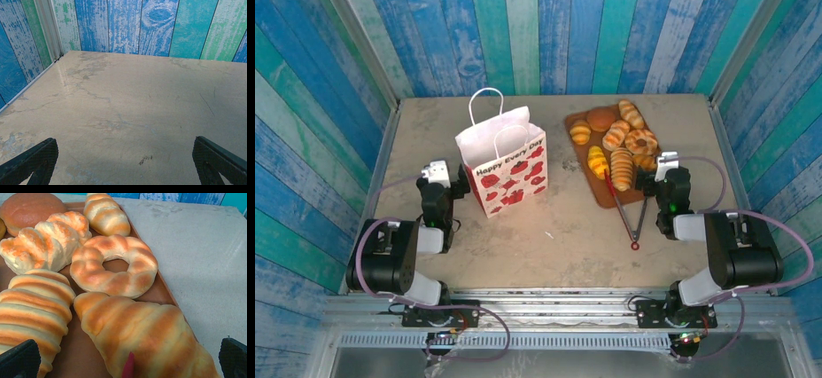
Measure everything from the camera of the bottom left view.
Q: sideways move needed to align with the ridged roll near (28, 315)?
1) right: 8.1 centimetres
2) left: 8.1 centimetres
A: 2) left: 8.1 centimetres
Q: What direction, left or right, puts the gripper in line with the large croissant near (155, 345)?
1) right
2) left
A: 1) right
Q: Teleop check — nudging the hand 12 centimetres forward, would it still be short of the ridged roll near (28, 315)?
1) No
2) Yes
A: 1) No
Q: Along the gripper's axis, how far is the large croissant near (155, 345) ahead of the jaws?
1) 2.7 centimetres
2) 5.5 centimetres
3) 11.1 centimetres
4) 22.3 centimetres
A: 1) 2.7 centimetres
